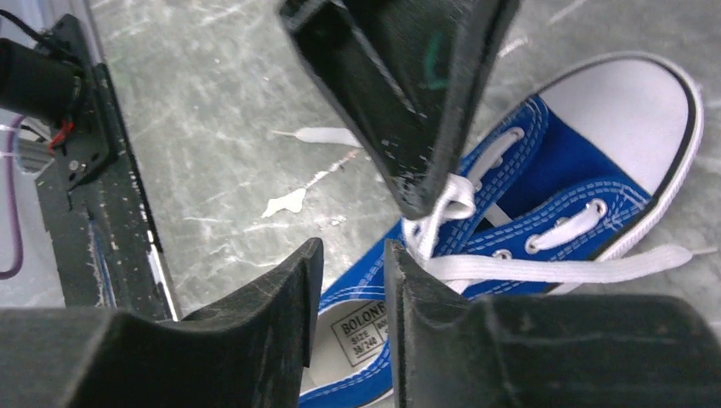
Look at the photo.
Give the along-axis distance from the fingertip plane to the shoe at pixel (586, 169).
3.6 centimetres in the pointing direction.

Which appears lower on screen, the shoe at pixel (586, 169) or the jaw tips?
In the photo, the jaw tips appear lower than the shoe at pixel (586, 169).

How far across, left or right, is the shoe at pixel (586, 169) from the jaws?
10.4 centimetres right.

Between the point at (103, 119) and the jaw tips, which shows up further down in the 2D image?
In the 2D image, the jaw tips appear further down.

